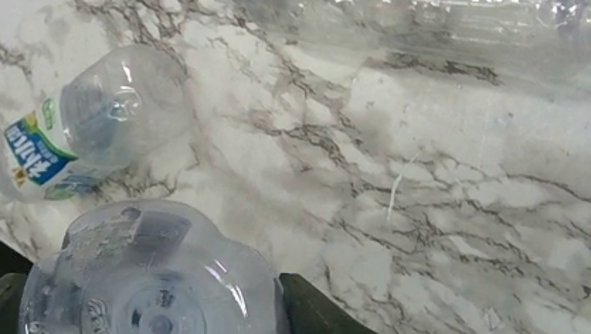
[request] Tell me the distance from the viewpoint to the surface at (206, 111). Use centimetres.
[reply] 42 centimetres from the camera.
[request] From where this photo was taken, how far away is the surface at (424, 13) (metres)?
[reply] Around 0.35 metres.
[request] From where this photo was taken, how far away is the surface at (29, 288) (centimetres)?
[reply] It's roughly 13 centimetres from the lens.
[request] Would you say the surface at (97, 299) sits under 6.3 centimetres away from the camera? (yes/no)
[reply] no
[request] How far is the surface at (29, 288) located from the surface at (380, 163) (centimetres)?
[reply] Approximately 25 centimetres.
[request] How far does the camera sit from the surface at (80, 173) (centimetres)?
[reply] Estimated at 42 centimetres.
